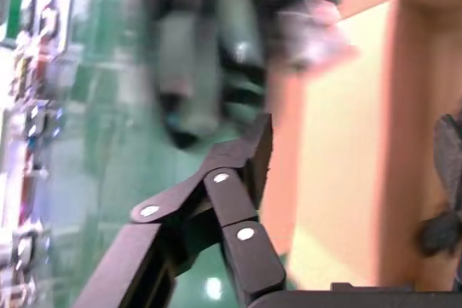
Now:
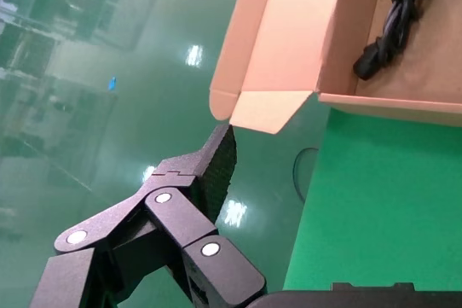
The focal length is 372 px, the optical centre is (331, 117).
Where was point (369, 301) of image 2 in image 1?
on the gripper
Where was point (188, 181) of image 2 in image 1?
on the gripper
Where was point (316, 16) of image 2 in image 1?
[361, 164]
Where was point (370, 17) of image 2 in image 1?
[425, 176]
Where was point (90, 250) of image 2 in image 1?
on the gripper
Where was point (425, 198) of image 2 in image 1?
out of view
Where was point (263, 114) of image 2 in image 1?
[311, 272]
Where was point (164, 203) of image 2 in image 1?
on the gripper
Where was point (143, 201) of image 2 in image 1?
on the gripper
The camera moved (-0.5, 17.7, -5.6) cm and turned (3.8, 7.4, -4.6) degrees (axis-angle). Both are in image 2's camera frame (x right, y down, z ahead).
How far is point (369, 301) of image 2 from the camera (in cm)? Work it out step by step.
Match in image 1: it moves with the camera, so can't triangulate
Depth ≈ 7.1 cm
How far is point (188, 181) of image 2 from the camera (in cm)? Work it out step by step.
Match in image 1: it moves with the camera, so can't triangulate
Depth ≈ 11.5 cm
